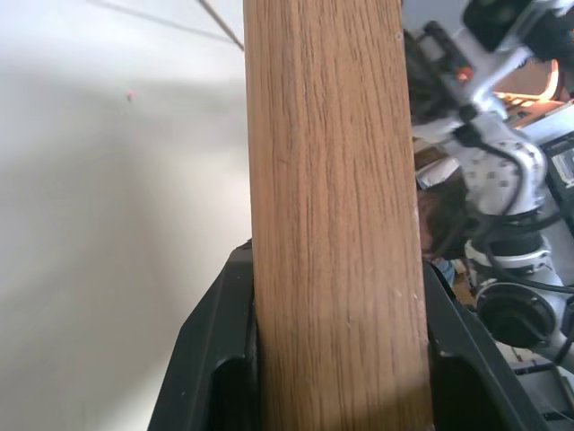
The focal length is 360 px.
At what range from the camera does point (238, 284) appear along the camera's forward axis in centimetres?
7.4

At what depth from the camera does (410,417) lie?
0.060 metres

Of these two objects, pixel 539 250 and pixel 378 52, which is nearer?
pixel 378 52

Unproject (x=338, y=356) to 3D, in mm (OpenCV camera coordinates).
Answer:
(9, 24, 61)

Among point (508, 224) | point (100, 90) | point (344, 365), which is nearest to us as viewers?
point (344, 365)

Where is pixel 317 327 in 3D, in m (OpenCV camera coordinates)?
(0.005, 0.019, 0.061)

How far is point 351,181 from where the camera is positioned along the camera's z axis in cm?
6.6

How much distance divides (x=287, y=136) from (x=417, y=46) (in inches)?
7.63

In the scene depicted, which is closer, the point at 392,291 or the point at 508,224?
the point at 392,291

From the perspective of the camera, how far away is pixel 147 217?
216mm

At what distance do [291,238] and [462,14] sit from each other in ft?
0.709

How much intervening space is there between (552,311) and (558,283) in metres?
0.024

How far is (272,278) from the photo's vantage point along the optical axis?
64 mm

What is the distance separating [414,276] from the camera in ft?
0.208

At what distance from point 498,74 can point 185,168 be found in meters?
0.215

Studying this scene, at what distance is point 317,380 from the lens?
0.060 metres

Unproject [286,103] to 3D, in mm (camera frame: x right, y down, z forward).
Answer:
(0, -22, 68)

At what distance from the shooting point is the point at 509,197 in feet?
0.928

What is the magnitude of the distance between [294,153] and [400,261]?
0.028 m

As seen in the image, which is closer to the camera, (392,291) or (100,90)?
(392,291)

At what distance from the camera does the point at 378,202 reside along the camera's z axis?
6.6 centimetres

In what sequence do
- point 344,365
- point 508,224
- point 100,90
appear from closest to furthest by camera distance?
point 344,365
point 100,90
point 508,224

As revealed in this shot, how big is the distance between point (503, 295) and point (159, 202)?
0.967ft
